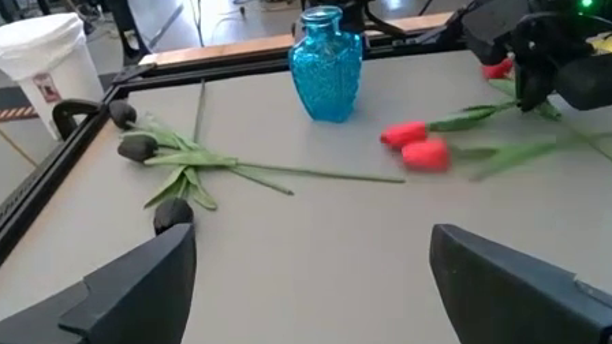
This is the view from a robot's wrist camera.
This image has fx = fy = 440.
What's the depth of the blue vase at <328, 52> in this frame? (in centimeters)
49.2 centimeters
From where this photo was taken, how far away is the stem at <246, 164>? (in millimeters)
495 millimeters
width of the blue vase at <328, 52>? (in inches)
3.2 inches
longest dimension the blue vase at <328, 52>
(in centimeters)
13.1 centimeters
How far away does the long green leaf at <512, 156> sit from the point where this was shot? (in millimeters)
430 millimeters
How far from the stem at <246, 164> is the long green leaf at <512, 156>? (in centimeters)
27.2 centimeters
